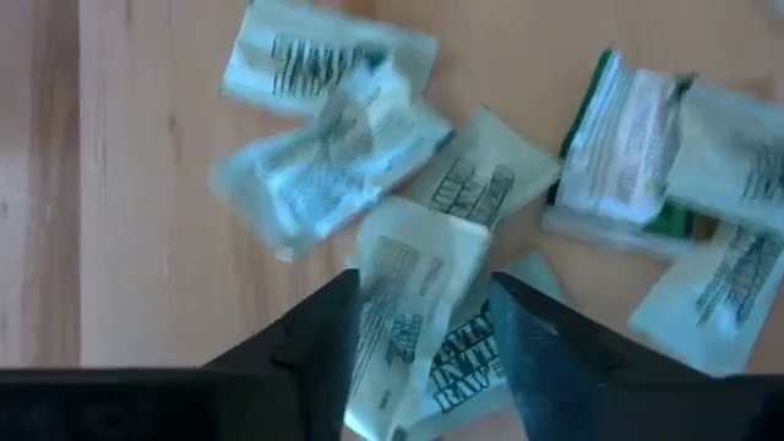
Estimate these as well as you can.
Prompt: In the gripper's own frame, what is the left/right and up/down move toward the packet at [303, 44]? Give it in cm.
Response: 3.9 cm to the left, 6.6 cm up

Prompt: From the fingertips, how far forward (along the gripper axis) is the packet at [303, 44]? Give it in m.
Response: 0.039 m

